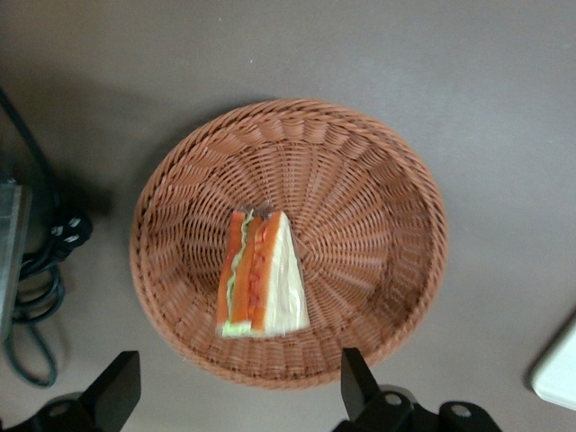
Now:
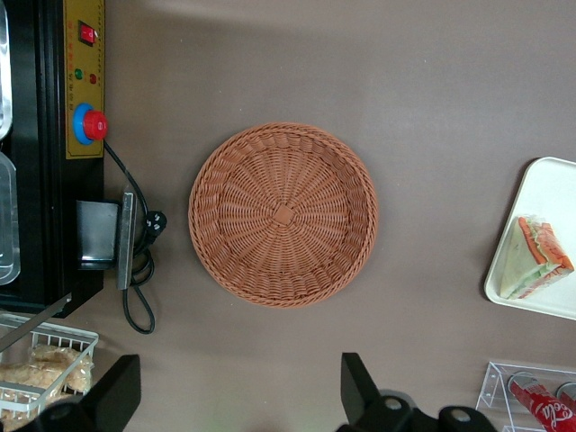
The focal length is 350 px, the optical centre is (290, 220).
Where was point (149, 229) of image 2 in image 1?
[58, 240]
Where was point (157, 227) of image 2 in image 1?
[72, 238]
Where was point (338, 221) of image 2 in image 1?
[370, 271]
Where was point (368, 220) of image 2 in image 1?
[425, 285]
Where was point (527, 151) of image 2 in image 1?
out of view
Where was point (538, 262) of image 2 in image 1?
out of view
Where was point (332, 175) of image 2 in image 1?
[379, 202]
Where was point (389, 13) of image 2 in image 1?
out of view
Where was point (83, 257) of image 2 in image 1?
out of view
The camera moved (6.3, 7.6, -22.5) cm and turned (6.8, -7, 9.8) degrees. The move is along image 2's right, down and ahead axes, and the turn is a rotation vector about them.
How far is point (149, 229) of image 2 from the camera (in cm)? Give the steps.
In image 1: (58, 240)
Lens distortion: small
Without the rotation = (58, 240) rotated by (-6.8, 7, -9.8) degrees = (121, 313)
Disparity in y = 313 - 229 = 84 px
Pixels from centre = 313 - 220 = 93 px
Depth = (focal length · move down - pixels from centre · move ahead) / disparity = (350 · 7.6 - 93 · (-22.5)) / 84 = (2660 - (-2092.5)) / 84 = 4752.5 / 84 = 56.6 cm
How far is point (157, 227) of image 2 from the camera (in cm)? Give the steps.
In image 1: (72, 238)
Lens distortion: small
Without the rotation = (72, 238) rotated by (-6.8, 7, -9.8) degrees = (133, 309)
Disparity in y = 309 - 227 = 82 px
Pixels from centre = 309 - 220 = 89 px
Depth = (focal length · move down - pixels from centre · move ahead) / disparity = (350 · 7.6 - 89 · (-22.5)) / 82 = (2660 - (-2002.5)) / 82 = 4662.5 / 82 = 56.9 cm
